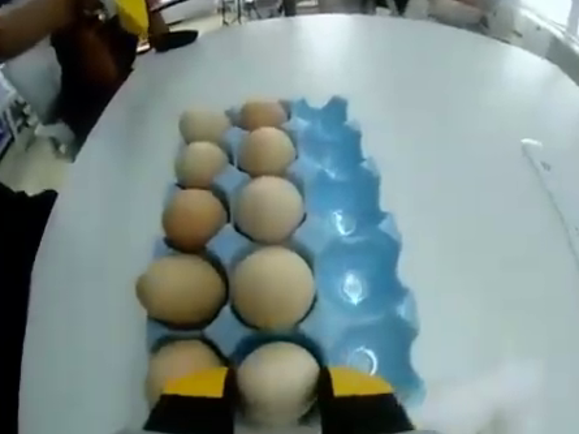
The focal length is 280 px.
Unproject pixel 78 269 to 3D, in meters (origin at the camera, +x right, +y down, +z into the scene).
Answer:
(-0.186, 0.042, 0.186)

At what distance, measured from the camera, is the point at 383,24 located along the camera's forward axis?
0.45 metres

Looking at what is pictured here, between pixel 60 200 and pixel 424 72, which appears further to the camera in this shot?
pixel 424 72

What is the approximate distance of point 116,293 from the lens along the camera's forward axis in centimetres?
17.0

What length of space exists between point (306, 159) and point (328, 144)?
0.04 metres

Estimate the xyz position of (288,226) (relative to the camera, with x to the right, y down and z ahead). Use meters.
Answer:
(-0.001, 0.005, 0.140)

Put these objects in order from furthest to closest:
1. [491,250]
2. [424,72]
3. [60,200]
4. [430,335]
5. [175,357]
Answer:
[424,72] → [60,200] → [491,250] → [430,335] → [175,357]

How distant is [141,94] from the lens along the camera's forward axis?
14.01 inches

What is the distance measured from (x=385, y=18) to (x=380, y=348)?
65.4 cm

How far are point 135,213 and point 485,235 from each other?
0.29m

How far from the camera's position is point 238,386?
0.10 m

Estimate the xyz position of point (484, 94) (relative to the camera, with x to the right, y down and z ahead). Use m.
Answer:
(0.275, -0.179, 0.285)

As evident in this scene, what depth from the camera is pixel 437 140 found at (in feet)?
0.75

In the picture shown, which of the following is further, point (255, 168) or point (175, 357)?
point (255, 168)

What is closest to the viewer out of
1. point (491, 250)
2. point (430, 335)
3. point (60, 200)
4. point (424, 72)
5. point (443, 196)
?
point (430, 335)

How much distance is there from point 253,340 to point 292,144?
12.4 centimetres

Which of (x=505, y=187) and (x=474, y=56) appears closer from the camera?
(x=505, y=187)

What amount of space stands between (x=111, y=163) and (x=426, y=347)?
1.122 feet

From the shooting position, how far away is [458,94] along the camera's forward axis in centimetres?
28.0

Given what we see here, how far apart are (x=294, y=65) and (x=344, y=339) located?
0.34m

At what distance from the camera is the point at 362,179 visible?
0.17m

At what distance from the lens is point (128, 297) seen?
0.17m

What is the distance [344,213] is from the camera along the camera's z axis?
6.53 inches
